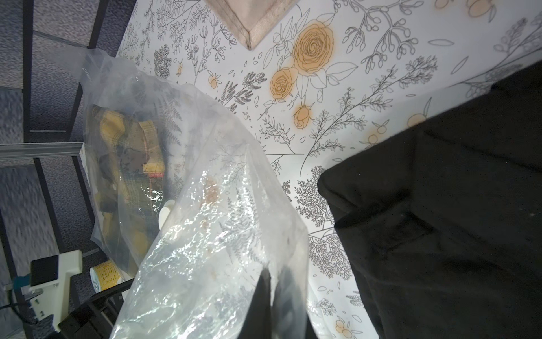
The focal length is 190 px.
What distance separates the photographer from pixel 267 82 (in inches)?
8.11

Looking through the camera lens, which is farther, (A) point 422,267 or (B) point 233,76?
(B) point 233,76

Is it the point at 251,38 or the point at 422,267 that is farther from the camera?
the point at 251,38

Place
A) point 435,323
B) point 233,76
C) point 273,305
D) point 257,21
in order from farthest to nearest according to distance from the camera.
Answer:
point 233,76
point 257,21
point 435,323
point 273,305

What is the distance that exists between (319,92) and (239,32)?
102 millimetres

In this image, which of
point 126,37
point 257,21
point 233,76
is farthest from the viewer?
point 126,37

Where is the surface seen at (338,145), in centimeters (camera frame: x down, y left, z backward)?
(-2.2, -6.0, -17.4)

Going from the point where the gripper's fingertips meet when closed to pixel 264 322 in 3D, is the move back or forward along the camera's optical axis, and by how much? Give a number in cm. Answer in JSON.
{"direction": "back", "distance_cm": 3.2}

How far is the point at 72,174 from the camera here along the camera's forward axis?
658 mm

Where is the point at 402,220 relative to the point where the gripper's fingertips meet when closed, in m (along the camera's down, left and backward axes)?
(-0.020, -0.084, -0.029)

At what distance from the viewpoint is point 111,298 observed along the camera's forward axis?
266mm

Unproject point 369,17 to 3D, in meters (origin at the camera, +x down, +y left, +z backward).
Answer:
(-0.111, -0.075, -0.148)

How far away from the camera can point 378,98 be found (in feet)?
0.50

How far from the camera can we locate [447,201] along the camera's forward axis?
114 mm

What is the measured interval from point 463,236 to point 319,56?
0.16 m

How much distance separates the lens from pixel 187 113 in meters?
0.29

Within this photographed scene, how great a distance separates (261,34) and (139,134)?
259 mm

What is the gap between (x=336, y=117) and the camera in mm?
172

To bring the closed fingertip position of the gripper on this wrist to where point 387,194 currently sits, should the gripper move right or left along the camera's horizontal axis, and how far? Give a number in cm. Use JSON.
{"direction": "right", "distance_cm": 7.8}

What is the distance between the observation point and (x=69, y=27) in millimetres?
357

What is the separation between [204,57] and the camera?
255 mm

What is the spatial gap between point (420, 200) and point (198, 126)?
0.27 meters

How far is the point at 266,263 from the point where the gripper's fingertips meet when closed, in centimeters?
7.0

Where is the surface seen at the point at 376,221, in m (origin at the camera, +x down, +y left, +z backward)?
(0.032, -0.069, -0.127)

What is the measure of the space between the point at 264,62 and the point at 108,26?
0.39 m

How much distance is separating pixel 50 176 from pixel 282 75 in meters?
0.85

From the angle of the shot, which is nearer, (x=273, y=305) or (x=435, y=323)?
(x=273, y=305)
